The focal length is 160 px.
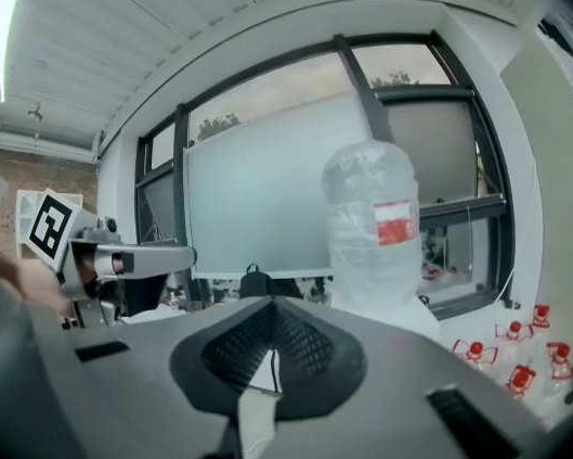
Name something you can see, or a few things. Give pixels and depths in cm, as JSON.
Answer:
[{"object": "bottle", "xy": [372, 229], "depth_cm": 36.2}]

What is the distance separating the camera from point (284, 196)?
1120mm

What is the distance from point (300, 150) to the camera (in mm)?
1053

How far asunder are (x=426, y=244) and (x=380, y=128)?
829 mm

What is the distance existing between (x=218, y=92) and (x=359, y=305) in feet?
6.44

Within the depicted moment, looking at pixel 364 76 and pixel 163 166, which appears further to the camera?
pixel 163 166

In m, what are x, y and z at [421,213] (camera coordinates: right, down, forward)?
(0.797, -0.083, 0.810)

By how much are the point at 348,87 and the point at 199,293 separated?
2171mm

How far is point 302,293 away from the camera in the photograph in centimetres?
120.6

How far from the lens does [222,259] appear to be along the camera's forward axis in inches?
51.69

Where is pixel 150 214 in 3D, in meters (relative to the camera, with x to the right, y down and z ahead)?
(-1.647, -0.161, 1.592)

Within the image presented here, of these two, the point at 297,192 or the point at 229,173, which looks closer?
the point at 297,192

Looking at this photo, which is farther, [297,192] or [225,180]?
[225,180]

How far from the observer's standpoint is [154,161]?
5.260ft

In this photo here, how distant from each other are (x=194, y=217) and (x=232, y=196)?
47.1 centimetres

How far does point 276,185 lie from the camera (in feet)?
3.70

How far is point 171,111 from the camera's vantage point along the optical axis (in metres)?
1.36

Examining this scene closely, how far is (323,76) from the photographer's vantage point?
966 mm
